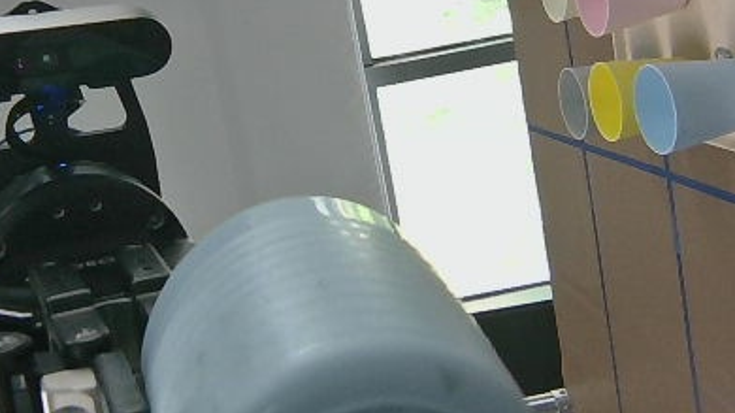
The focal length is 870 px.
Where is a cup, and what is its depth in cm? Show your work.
Location: (692, 102)
Edges: (691, 60), (711, 139)
Size in pixels = sqrt((711 - 691)^2 + (139 - 60)^2) = 81 px
True size: about 6.6 cm
Distance = focal length * true size / size in pixels = 870 * 6.6 / 81 = 70.9 cm
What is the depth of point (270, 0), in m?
2.315
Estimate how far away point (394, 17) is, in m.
2.391
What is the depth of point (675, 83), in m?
0.694
